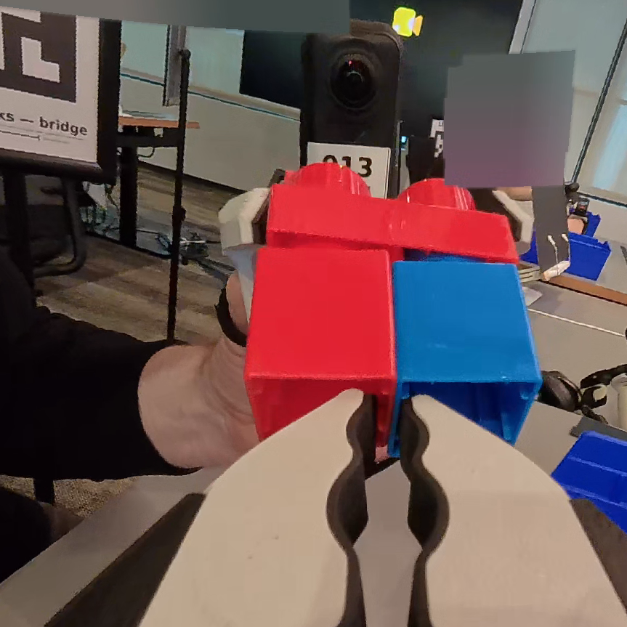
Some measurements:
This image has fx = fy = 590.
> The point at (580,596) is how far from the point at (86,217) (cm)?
roughly 406.9 cm
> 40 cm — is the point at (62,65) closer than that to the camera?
no
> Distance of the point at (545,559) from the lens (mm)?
roughly 74 mm
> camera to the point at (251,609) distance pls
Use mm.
roughly 71 mm
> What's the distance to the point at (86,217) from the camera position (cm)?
roughly 387.1 cm
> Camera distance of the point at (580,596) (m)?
roughly 0.068 m
